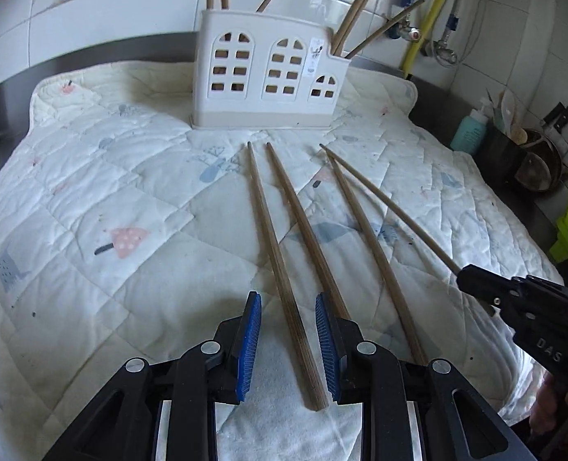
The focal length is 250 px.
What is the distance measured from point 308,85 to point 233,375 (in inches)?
12.05

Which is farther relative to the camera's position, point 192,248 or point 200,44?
point 200,44

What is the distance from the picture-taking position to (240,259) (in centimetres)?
15.1

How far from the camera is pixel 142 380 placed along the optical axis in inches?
2.37

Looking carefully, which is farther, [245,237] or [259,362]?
[245,237]

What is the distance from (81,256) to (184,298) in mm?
81

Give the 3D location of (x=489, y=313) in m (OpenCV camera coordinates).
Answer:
(0.169, 0.068, 0.149)

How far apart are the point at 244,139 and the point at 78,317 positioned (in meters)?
0.231

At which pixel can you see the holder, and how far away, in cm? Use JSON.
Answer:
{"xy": [270, 69], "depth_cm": 24.0}

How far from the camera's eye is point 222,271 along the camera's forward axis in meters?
0.142

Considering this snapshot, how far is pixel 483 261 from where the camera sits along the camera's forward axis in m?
0.197

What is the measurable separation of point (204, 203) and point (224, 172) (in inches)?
1.74

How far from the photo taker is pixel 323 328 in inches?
3.90

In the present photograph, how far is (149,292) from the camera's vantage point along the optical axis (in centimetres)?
12.2

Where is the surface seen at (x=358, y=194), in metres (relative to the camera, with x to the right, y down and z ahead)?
(0.069, -0.034, 0.226)

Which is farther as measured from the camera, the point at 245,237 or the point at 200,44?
the point at 200,44

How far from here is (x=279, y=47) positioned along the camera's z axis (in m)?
0.222

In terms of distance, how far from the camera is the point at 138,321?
10.9 centimetres
